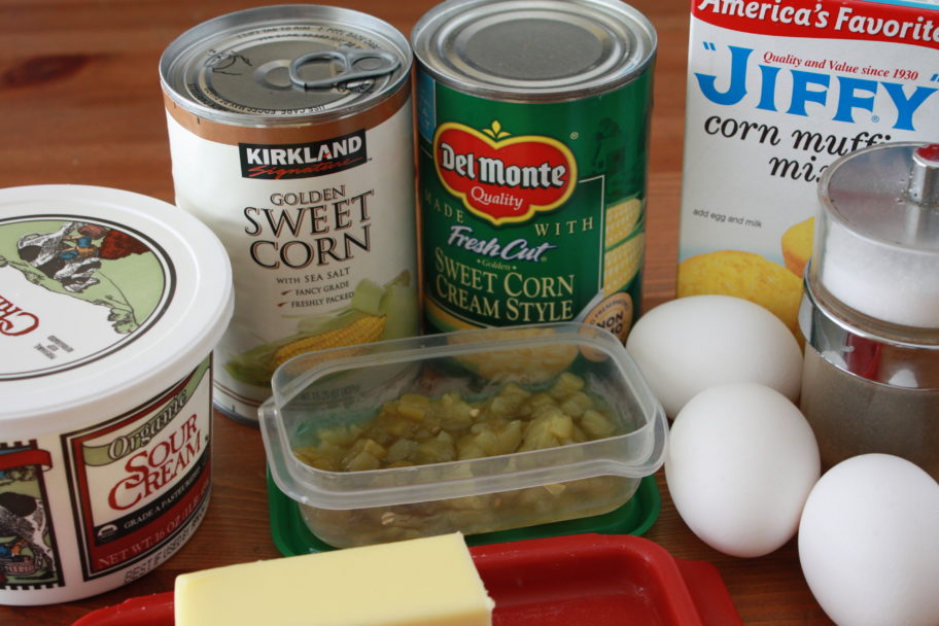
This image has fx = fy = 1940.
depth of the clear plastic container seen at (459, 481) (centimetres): 57.3
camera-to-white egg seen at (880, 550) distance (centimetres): 53.6
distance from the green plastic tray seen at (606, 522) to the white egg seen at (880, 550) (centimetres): 9.5
